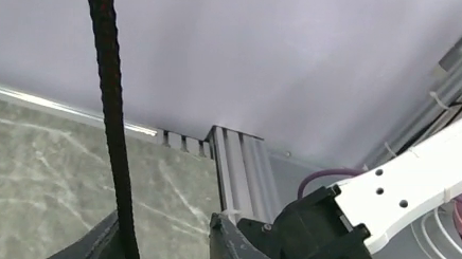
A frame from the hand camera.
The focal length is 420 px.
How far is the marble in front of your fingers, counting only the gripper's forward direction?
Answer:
Something like 19.9 cm.
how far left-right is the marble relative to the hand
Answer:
It comes to 18.8 cm left.
